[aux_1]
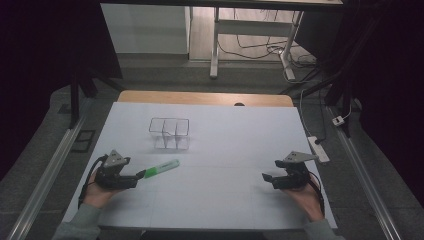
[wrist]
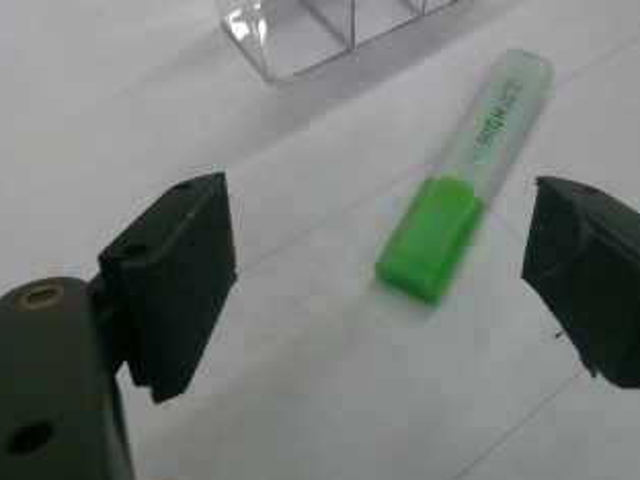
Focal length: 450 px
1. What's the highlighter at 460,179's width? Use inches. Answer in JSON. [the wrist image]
{"estimate_in": 1.0}
